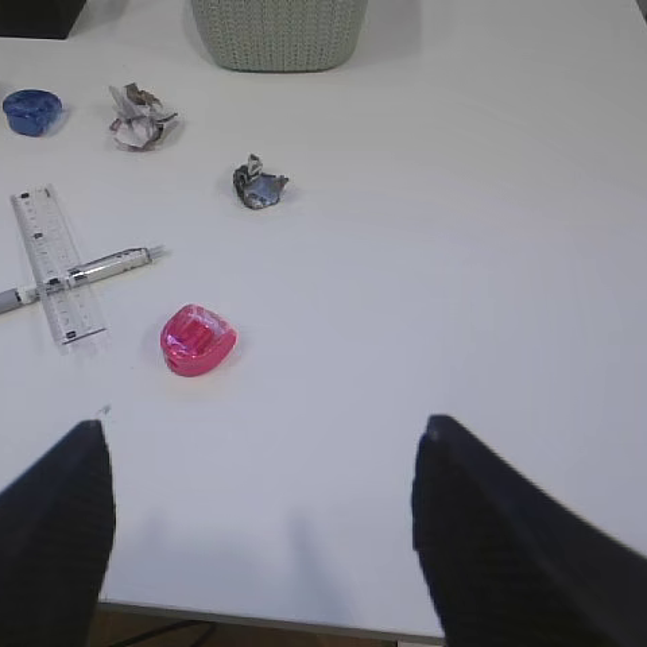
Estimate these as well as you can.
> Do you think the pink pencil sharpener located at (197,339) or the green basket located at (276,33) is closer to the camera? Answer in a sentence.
The pink pencil sharpener is closest.
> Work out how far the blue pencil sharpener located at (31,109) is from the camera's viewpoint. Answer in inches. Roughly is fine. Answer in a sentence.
I'd estimate 20 in.
